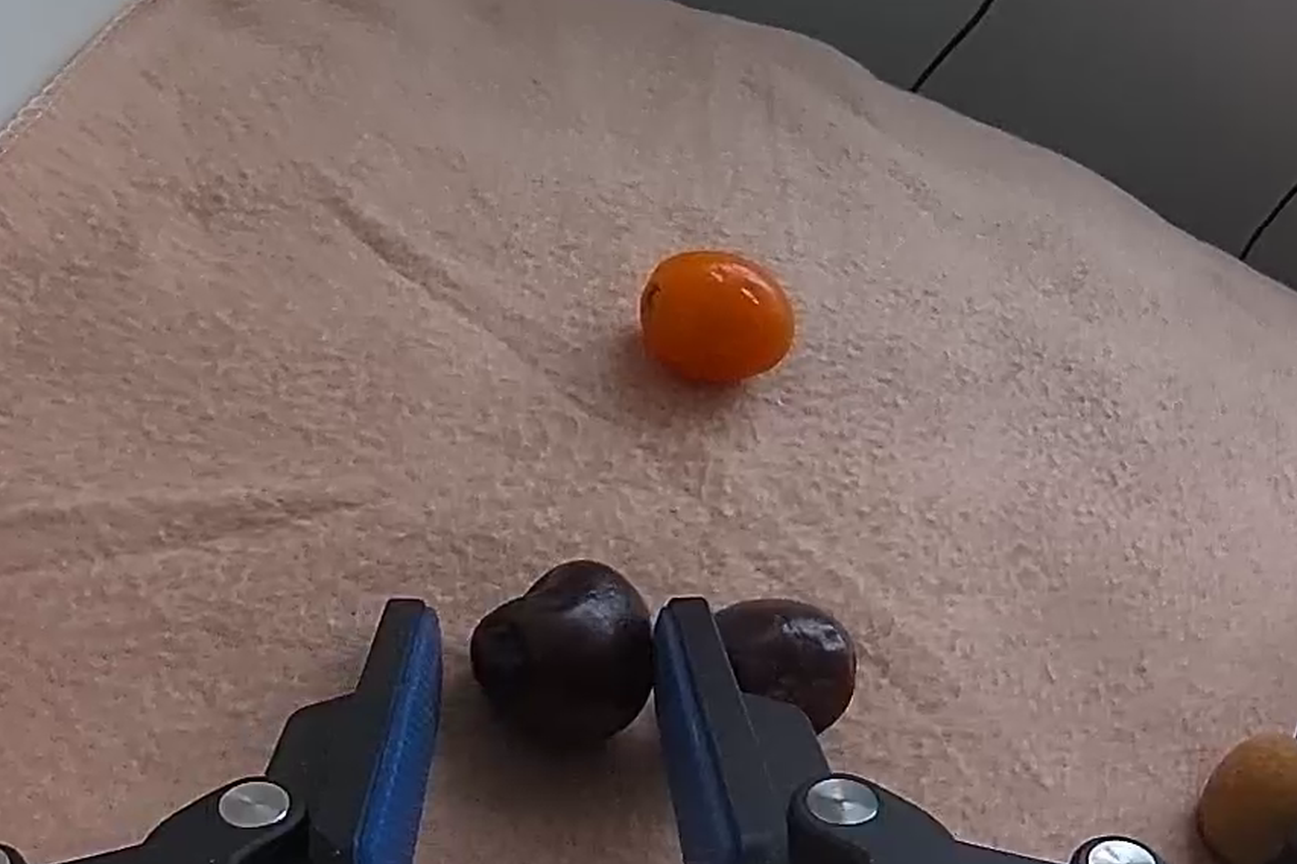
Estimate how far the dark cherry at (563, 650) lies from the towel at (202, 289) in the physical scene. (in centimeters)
8.8 centimeters or so.
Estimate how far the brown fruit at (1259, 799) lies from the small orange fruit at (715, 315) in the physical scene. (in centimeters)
14.1 centimeters or so.
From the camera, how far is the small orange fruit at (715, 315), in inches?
About 6.4 inches from the camera.
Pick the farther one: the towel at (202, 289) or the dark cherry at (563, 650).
My answer is the towel.
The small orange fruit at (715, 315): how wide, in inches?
Looks like 1.2 inches.
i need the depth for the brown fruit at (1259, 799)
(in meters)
Close to 0.123 meters.
